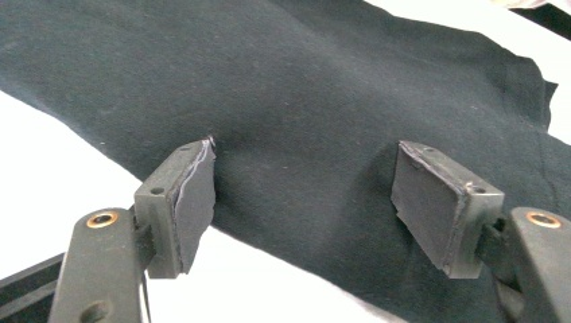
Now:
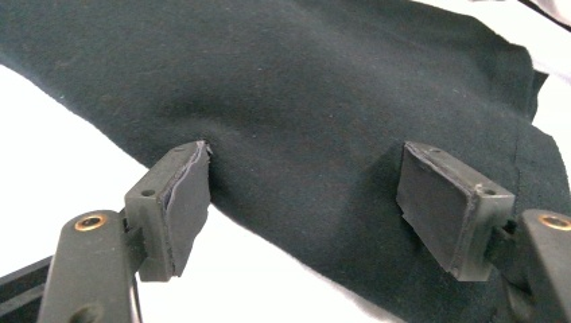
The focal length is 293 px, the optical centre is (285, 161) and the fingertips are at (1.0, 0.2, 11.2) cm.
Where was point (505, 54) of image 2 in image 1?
[513, 66]
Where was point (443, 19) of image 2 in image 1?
[449, 36]
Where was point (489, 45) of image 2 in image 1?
[496, 58]
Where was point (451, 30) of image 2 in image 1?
[458, 46]
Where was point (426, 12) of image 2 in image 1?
[432, 30]
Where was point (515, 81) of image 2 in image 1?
[527, 92]
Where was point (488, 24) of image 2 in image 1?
[493, 39]
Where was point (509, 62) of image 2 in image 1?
[519, 74]
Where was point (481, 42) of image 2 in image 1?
[488, 56]
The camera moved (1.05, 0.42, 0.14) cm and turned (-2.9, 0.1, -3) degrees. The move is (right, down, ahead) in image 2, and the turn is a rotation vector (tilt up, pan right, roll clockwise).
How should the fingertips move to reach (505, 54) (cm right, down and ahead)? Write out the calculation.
Same point in image 1: (513, 66)
Lens distortion: small
Without the rotation = (513, 66) rotated by (2.9, -0.1, 3) degrees = (521, 62)
Disparity in x = 521 - 505 = 16 px
Pixels from centre = 521 - 285 = 236 px
Depth = (focal length * move right - pixels from centre * move ahead) / disparity = (293 * 1.05 - 236 * 0.14) / 16 = (307.65 - 33.04) / 16 = 274.61 / 16 = 17.2 cm
Right of the camera ≈ 13.1 cm
Down from the camera ≈ -6.4 cm
Offset = (right, down, depth) - fingertips = (13.1, -6.4, 17.2) - (1.0, 0.2, 11.2) = (12.1, -6.6, 6.0) cm
If I closed now, would that point be between the fingertips? no
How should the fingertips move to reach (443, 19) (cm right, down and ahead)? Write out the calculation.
Same point in image 1: (449, 36)
Lens distortion: small
Without the rotation = (449, 36) rotated by (2.9, -0.1, 3) degrees = (459, 27)
Disparity in x = 459 - 443 = 16 px
Pixels from centre = 459 - 285 = 174 px
Depth = (focal length * move right - pixels from centre * move ahead) / disparity = (293 * 1.05 - 174 * 0.14) / 16 = (307.65 - 24.36) / 16 = 283.29 / 16 = 17.7 cm
Right of the camera = (x - centre x) * depth / focal length = (443 - 285) * 17.7 / 293 = 9.5 cm
Down from the camera = (y - centre y) * depth / focal length = (19 - 161) * 17.7 / 293 = -8.6 cm
Offset = (right, down, depth) - fingertips = (9.5, -8.6, 17.7) - (1.0, 0.2, 11.2) = (8.5, -8.8, 6.5) cm
If I closed now, would that point be between the fingertips? no
